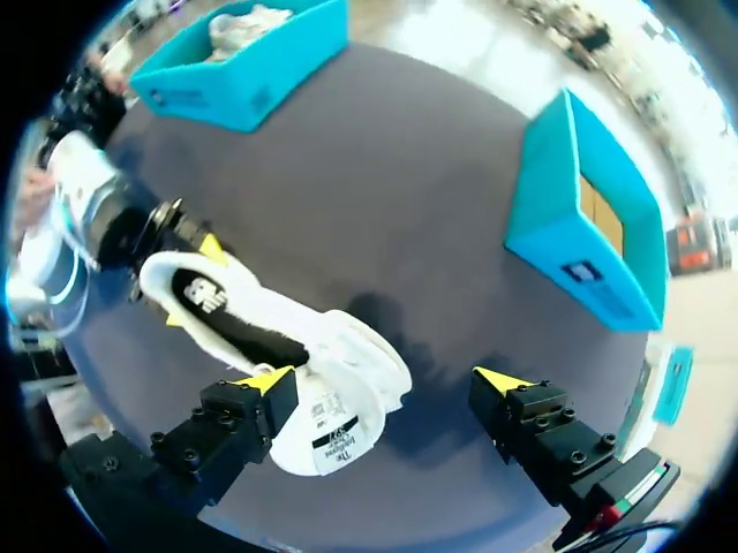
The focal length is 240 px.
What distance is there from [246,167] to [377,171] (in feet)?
0.612

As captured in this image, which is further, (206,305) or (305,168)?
(305,168)

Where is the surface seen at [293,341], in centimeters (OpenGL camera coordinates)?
(-10.6, -6.7, -26.0)

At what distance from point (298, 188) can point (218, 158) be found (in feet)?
0.509

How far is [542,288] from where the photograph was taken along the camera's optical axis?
319 millimetres

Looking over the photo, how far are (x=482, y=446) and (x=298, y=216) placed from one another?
41.5 centimetres

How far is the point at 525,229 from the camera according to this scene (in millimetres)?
269

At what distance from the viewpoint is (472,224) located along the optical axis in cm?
30.9

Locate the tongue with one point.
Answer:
(328,433)

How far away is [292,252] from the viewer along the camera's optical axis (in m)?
0.272

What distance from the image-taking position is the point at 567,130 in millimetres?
203

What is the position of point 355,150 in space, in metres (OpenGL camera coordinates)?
(-0.040, 0.182, -0.296)

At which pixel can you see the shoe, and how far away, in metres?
[345,353], 0.214 metres

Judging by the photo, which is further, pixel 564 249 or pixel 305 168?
pixel 305 168

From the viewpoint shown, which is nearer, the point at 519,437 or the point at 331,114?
the point at 519,437

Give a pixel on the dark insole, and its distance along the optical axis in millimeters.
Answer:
(221, 309), 244 millimeters

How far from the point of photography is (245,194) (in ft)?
0.881

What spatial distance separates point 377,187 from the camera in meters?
0.295

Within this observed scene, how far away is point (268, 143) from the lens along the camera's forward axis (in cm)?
27.9

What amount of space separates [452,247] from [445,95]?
0.977 ft
